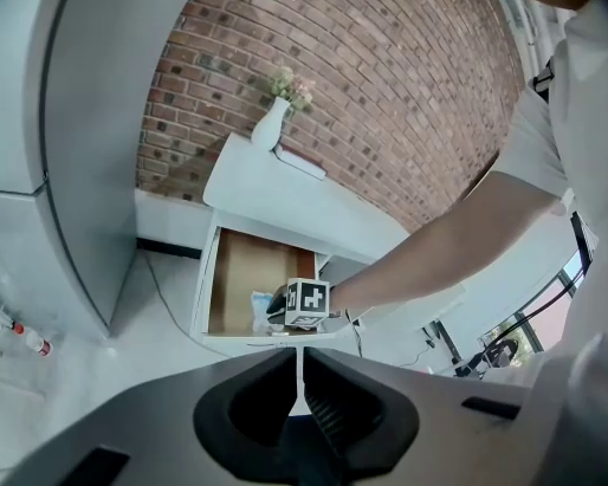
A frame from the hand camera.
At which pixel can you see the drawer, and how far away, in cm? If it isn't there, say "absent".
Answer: (240, 283), 50 cm
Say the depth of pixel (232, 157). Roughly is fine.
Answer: 49 cm or so.
